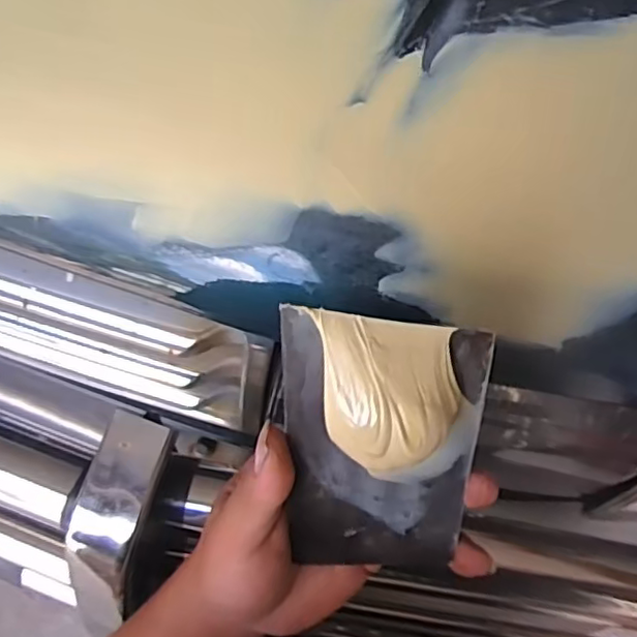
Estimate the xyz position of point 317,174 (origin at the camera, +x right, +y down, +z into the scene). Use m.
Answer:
(0.000, -0.066, 0.293)

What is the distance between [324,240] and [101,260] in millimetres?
112

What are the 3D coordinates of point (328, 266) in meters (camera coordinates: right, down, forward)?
(0.005, -0.024, 0.295)

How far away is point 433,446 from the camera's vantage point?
0.736ft

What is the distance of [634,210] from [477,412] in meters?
0.12

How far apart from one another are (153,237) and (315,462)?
0.13 metres

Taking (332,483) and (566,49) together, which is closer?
(332,483)

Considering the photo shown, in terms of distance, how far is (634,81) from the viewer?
0.925 feet

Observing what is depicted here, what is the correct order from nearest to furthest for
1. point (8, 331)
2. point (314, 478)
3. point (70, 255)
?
point (314, 478) < point (70, 255) < point (8, 331)

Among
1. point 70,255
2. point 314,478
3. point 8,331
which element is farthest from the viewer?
point 8,331

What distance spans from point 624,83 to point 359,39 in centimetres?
11.9

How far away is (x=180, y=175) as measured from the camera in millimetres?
299

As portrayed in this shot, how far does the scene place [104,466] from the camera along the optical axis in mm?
311

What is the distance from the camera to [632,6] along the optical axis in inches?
11.78

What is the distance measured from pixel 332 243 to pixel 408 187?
0.04m

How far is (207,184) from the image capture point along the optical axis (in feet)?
0.98

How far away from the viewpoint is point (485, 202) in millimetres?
290

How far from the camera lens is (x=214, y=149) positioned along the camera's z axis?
299mm

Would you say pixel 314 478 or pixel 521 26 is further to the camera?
pixel 521 26

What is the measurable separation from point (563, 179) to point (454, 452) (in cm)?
13.1

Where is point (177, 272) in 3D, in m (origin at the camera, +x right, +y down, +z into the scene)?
(-0.069, -0.023, 0.312)

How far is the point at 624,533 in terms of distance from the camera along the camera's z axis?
26.09 inches
